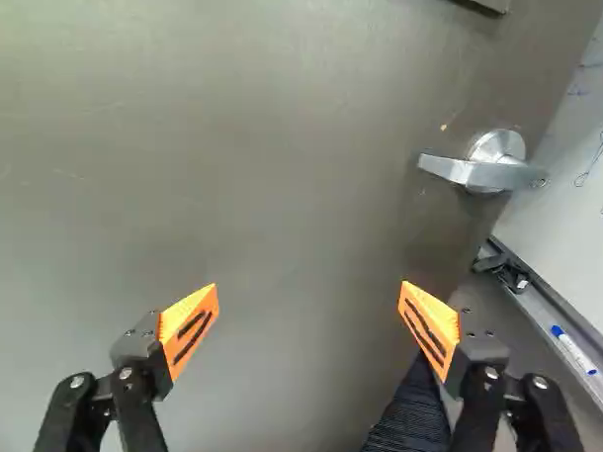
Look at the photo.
the silver handle at x=491, y=171 depth (from camera): 25.1 cm
farther from camera (the point at x=505, y=308 vs the point at x=39, y=277): the point at x=505, y=308
sensor-to-point at x=328, y=93 distance: 24.5 cm
closest between the point at x=193, y=212 and the point at x=331, y=45: the point at x=331, y=45
the point at x=489, y=64 depth estimate: 25.7 cm
the point at x=307, y=176 observed depth: 28.1 cm
est. distance the point at x=328, y=93 to the silver handle at x=491, y=171: 19.4 cm
point-to-point distance the point at x=193, y=212–the point at x=489, y=64: 37.1 cm
